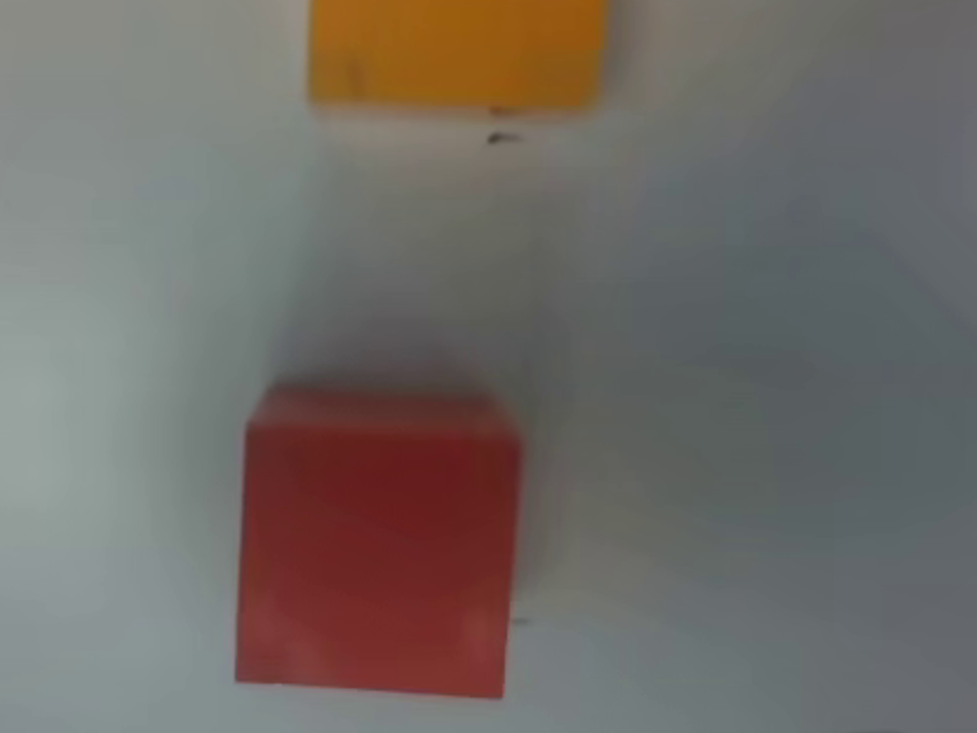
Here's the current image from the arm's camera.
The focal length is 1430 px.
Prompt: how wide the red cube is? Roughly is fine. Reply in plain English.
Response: Something like 4 centimeters.

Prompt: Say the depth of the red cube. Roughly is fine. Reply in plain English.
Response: It's 20 centimeters away.

